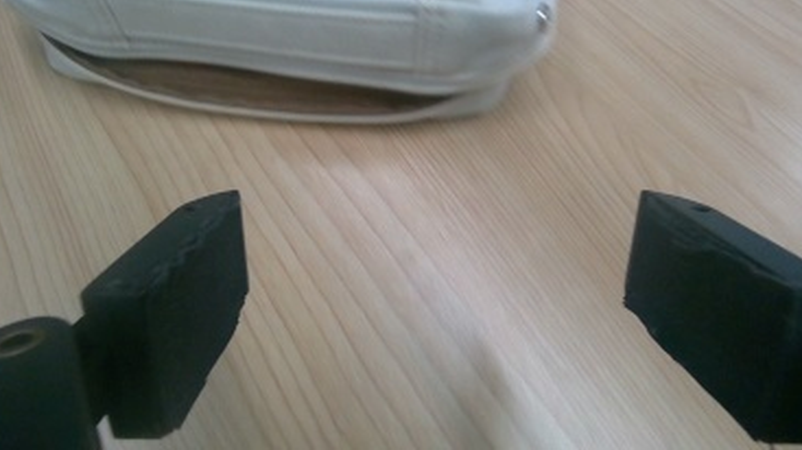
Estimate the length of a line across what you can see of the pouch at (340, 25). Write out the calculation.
True size: about 20.4 cm
Edge pixels: (31, 25), (556, 25)
Size in pixels = 556 - 31 = 525 px
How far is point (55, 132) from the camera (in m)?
0.195
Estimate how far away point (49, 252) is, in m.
0.170
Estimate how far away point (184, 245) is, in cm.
7.3
